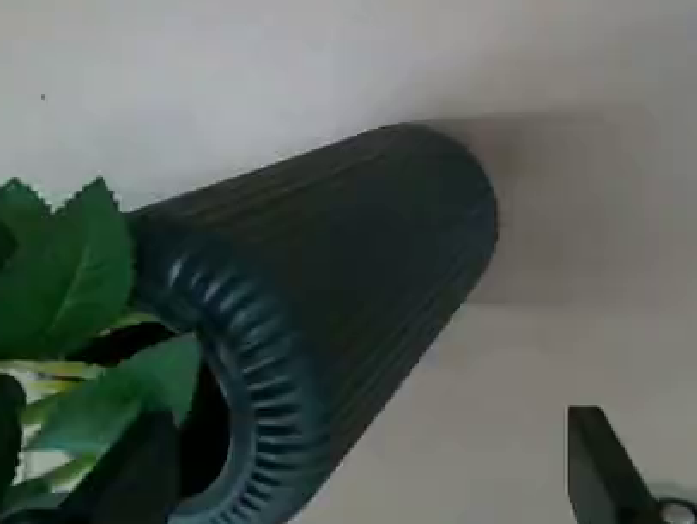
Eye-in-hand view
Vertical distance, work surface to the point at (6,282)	21.9 cm.
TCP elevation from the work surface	18.2 cm.
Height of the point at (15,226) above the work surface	20.8 cm.
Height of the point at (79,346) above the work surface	21.0 cm.
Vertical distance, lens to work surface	31.0 cm.
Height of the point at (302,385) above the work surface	19.2 cm.
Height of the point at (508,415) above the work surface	0.0 cm.
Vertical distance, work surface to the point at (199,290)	19.6 cm.
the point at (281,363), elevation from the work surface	19.3 cm.
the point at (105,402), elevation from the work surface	21.5 cm.
